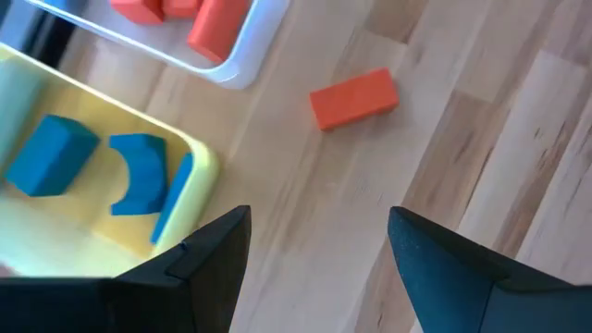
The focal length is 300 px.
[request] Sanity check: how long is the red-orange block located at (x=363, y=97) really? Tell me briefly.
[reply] around 0.060m
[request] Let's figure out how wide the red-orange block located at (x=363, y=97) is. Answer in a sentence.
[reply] It measures about 0.029m.
